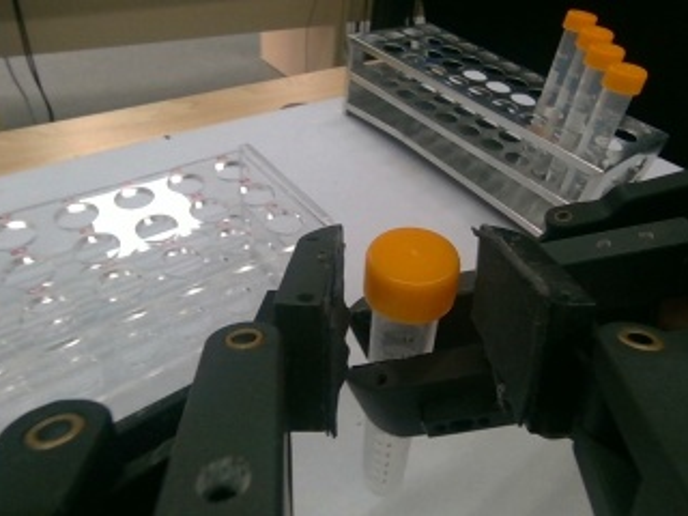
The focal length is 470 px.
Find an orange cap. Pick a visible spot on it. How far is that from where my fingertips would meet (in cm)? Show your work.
Where the fingertips would meet: pixel (404, 266), depth ≈ 11.2 cm
Orange cap: pixel (411, 256), depth ≈ 9.5 cm
Ahead = object depth − fingertip depth = 9.5 − 11.2 = -1.7 cm
Right of the fingertips ≈ 0.0 cm
Down from the fingertips ≈ -0.2 cm
Distance = √(ahead² + right² + down²) = √((-1.7)² + 0.0² + (-0.2)²) = 1.7 cm
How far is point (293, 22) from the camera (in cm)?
163.2
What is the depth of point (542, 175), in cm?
32.5
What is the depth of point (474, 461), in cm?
21.4
